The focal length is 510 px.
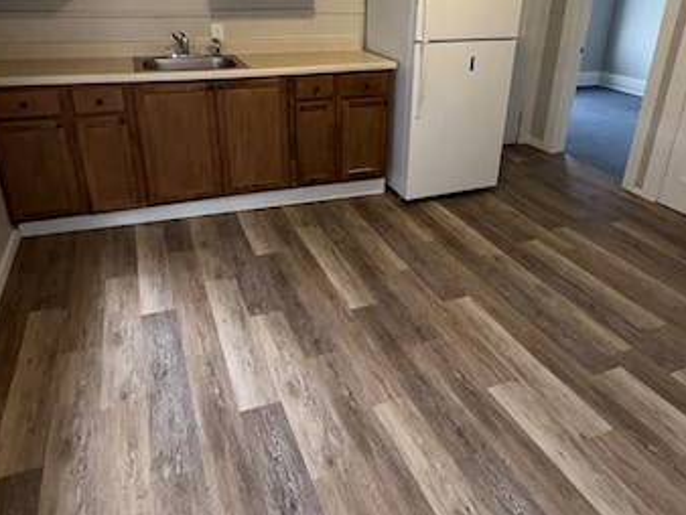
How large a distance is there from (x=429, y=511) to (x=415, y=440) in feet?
0.80

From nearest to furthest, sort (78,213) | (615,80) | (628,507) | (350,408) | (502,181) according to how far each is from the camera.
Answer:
(628,507), (350,408), (78,213), (502,181), (615,80)

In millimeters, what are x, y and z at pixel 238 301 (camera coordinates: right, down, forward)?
(-476, 182, 2437)

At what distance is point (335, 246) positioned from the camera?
9.50 ft

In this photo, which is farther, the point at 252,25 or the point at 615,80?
the point at 615,80

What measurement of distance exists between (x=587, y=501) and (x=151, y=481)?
4.25 ft

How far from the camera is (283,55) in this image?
3317 millimetres

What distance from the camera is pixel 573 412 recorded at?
1.87 meters

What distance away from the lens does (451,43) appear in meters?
2.93

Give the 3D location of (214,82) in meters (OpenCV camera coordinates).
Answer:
(-0.72, -1.00, 2.80)

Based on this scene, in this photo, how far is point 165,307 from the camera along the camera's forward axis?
2401 mm

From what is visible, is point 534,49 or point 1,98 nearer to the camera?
point 1,98

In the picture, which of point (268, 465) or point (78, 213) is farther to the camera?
point (78, 213)

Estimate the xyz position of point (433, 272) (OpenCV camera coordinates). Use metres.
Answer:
(0.47, 0.06, 2.66)

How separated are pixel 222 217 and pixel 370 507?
205 cm

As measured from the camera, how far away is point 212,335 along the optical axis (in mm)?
2234

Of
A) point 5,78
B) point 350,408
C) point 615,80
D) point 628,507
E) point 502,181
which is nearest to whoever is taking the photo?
point 628,507

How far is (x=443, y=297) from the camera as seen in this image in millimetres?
2480

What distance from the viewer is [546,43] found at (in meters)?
4.04

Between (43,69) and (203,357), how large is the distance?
181cm

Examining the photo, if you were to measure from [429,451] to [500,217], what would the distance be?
6.11ft

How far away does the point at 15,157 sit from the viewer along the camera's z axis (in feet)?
8.77

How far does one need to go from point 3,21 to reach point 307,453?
2.85 meters
